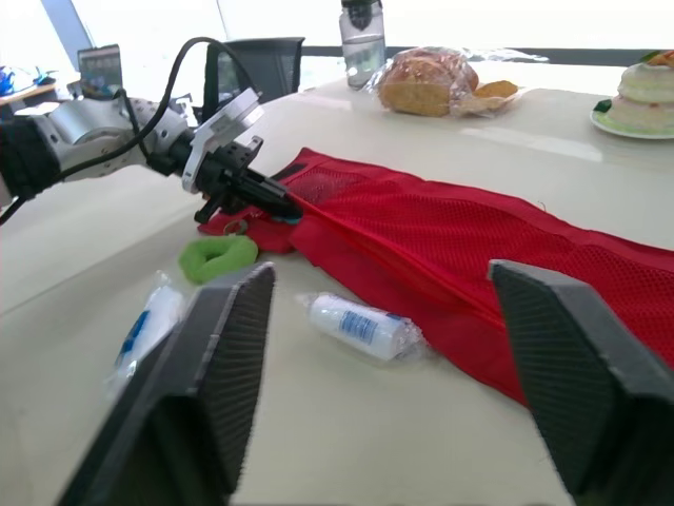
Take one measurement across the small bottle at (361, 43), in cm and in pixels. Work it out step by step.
Physical size ~ 8.0 cm
Opposite edges: (342, 45), (384, 42)
Size in pixels = sqrt((384 - 342)**2 + (45 - 42)**2) = 42 px
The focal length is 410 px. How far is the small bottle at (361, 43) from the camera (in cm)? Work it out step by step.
Distance from the camera = focal length * physical size / size in pixels = 410 * 8.0 / 42 = 78.1 cm
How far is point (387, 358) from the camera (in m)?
0.26
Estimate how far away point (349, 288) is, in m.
0.33
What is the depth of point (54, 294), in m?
0.40
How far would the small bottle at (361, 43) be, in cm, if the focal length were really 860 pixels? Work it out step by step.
Distance from the camera = focal length * physical size / size in pixels = 860 * 8.0 / 42 = 163.8 cm
